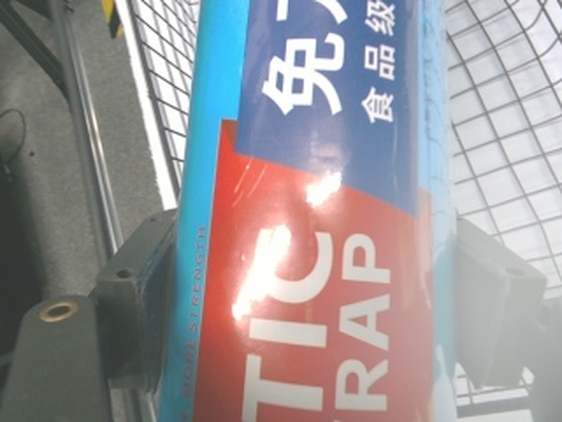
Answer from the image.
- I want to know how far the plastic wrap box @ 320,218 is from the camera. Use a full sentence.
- The distance between the lens and the plastic wrap box @ 320,218 is 0.060 meters.
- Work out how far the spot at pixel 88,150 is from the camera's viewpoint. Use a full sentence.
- The camera is separated from the spot at pixel 88,150 by 0.952 meters.
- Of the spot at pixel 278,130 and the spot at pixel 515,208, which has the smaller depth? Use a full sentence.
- Between the spot at pixel 278,130 and the spot at pixel 515,208, the lens is nearest to the spot at pixel 278,130.
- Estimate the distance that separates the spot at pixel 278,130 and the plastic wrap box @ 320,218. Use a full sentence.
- The segment joining the spot at pixel 278,130 and the plastic wrap box @ 320,218 has a length of 0.016 meters.
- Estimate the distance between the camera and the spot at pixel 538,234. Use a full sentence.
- The estimated depth of the spot at pixel 538,234 from the camera is 0.159 meters.
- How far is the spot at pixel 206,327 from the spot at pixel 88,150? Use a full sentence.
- Measured in 3D, the distance from the spot at pixel 206,327 to the spot at pixel 88,150 is 1.029 meters.
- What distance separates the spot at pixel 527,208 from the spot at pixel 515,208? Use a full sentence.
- The vector from the spot at pixel 527,208 to the spot at pixel 515,208 has a length of 0.004 meters.
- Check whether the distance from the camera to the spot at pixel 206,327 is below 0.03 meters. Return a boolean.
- False
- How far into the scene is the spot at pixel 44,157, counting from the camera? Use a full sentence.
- Looking through the camera, the spot at pixel 44,157 is about 1.032 meters away.
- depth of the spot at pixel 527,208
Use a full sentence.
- From the lens, the spot at pixel 527,208 is about 0.161 meters away.
